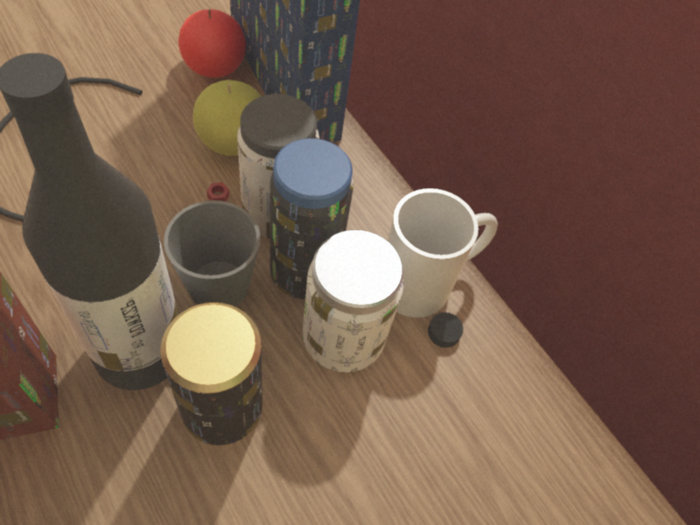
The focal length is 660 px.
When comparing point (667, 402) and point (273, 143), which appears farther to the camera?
point (667, 402)

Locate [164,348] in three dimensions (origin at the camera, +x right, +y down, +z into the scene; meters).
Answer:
(-0.123, 0.057, 0.433)

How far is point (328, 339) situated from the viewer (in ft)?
1.695

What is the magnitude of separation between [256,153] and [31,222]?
205 millimetres

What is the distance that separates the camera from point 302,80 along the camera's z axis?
609 millimetres

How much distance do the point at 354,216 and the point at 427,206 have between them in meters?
0.107

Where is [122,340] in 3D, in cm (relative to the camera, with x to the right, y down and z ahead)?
(-16.0, 5.5, 46.3)

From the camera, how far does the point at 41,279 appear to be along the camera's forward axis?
58.4 cm

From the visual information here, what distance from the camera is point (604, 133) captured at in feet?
2.661

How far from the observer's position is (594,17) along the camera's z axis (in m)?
0.753

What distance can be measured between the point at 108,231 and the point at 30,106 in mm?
92

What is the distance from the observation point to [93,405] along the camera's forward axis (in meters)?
0.529

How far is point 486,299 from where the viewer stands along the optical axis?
24.43 inches

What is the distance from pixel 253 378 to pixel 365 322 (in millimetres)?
92

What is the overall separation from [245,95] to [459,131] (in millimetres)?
517

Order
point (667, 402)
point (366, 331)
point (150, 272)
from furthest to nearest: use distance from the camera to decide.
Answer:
point (667, 402) → point (366, 331) → point (150, 272)

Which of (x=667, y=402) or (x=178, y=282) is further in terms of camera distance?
(x=667, y=402)

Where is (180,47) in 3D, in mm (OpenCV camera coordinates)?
(-182, -231, 704)

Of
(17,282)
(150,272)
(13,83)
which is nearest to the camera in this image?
(13,83)

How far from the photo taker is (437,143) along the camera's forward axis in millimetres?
1137

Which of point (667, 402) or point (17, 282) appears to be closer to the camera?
point (17, 282)

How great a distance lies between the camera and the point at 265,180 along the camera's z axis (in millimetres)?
554

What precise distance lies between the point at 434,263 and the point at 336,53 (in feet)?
0.727
